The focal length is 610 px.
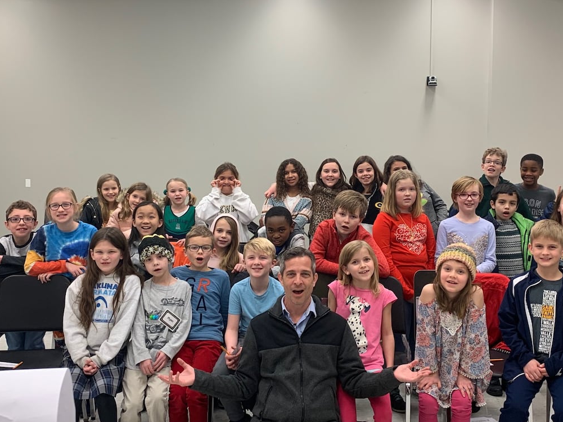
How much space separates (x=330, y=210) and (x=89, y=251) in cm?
200

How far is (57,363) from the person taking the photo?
3.41 metres

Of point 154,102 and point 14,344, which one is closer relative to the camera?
point 14,344

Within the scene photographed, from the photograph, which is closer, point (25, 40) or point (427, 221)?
point (427, 221)

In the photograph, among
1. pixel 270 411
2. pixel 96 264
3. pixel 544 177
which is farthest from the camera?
pixel 544 177

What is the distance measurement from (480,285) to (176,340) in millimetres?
1736

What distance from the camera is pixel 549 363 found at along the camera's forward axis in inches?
119

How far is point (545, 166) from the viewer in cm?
772

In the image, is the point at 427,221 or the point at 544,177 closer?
the point at 427,221

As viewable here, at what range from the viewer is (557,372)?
9.93 feet

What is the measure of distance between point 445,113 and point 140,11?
4.33m

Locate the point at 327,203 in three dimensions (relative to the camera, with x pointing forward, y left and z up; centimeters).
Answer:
(481, -36, 6)

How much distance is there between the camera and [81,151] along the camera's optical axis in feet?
28.2

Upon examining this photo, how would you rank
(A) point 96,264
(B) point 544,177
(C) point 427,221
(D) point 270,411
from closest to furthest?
(D) point 270,411, (A) point 96,264, (C) point 427,221, (B) point 544,177

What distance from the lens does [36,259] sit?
3.94 m

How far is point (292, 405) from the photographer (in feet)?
9.16

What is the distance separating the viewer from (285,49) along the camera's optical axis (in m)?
8.22

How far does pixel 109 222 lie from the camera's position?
488cm

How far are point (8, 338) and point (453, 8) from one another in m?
6.54

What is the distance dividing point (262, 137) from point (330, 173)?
353 centimetres

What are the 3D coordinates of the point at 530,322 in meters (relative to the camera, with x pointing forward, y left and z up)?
(3.15, -1.28, -0.57)

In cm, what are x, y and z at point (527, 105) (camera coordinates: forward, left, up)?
(767, -309, 132)

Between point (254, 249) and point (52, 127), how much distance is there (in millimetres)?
6218
